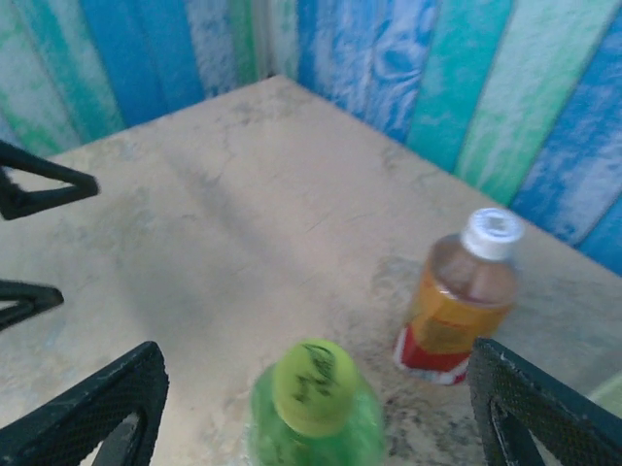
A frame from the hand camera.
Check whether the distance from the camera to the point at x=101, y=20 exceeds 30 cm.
yes
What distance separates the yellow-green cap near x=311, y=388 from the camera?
It's about 13.4 cm away.
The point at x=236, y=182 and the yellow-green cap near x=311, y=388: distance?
roughly 44.3 cm
